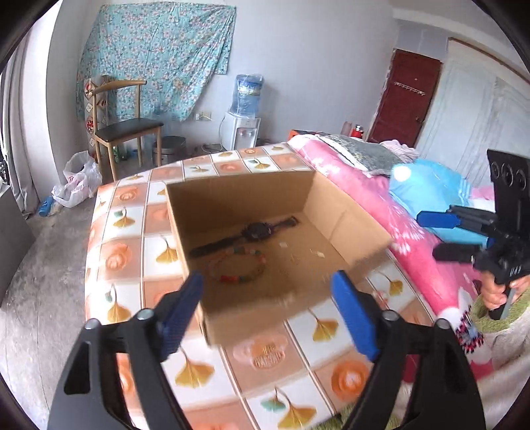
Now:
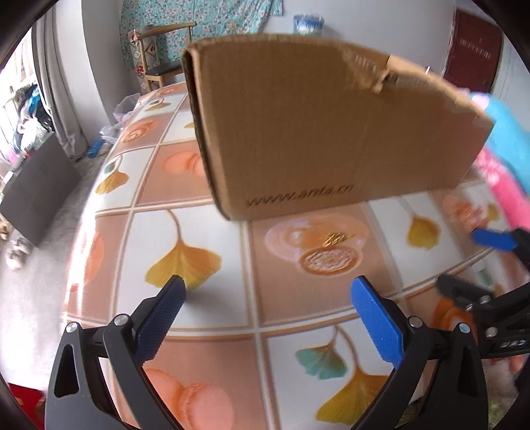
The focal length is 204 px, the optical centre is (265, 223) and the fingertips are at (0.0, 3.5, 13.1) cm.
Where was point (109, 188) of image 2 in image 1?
[118, 318]
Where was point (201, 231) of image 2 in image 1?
[199, 354]
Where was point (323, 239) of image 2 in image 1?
[262, 350]
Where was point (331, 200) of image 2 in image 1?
[265, 325]
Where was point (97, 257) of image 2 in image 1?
[128, 383]
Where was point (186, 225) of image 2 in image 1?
[189, 351]
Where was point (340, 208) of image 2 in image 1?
[270, 329]
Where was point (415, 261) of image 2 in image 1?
[318, 350]
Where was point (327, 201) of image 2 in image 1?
[262, 326]
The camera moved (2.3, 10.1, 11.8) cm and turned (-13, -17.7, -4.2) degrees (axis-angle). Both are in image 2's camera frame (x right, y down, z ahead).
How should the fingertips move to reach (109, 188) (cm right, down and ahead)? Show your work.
Match in image 1: (118, 318)
Lens distortion: too large to triangulate
Depth: about 16.2 cm
Right of the camera: about -15.9 cm
Down from the camera: about -3.6 cm
From the fingertips = (right, down, depth) - fingertips = (-15.9, -3.6, 16.2) - (0.0, 3.5, 13.1) = (-15.9, -7.1, 3.1) cm
If I closed now, would that point be between the fingertips? no
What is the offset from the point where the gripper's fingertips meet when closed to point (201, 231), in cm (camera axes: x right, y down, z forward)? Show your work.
Match in image 1: (199, 354)
Lens distortion: too large to triangulate
Depth: about 13.7 cm
Right of the camera = (x - centre x) * depth / focal length = (201 - 265) * 13.7 / 204 = -4.3 cm
Down from the camera = (y - centre y) * depth / focal length = (231 - 223) * 13.7 / 204 = 0.5 cm
From the fingertips = (right, down, depth) - fingertips = (-4.3, 0.5, 13.7) - (0.0, 3.5, 13.1) = (-4.3, -3.0, 0.6) cm
If I closed now, would that point be between the fingertips? no
